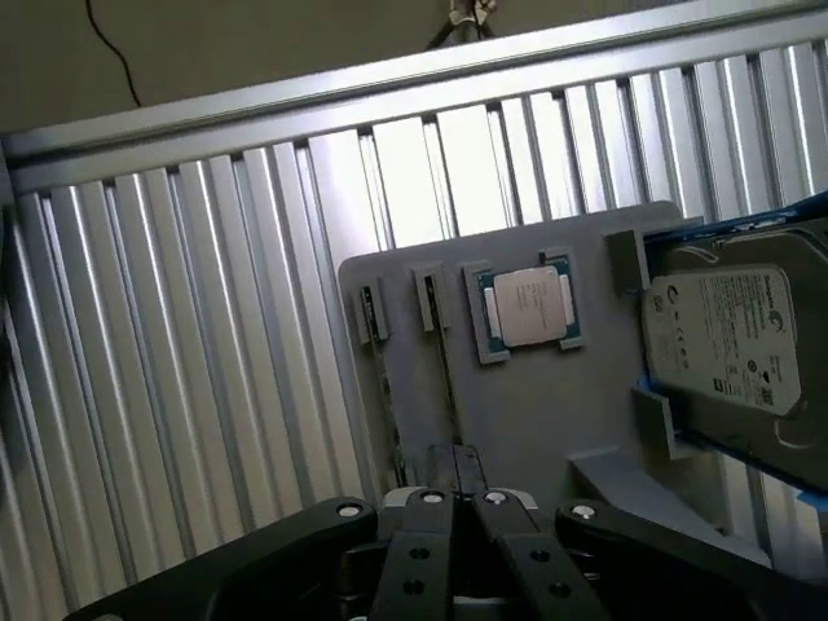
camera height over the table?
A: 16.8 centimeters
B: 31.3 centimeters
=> B: 31.3 centimeters
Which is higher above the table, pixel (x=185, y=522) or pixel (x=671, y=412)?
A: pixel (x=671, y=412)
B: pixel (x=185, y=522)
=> A: pixel (x=671, y=412)
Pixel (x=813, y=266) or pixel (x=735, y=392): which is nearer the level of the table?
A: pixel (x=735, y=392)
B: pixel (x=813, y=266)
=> A: pixel (x=735, y=392)
